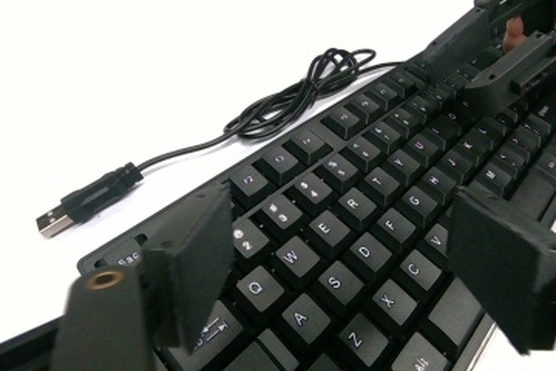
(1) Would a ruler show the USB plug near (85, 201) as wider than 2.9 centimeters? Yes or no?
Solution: No
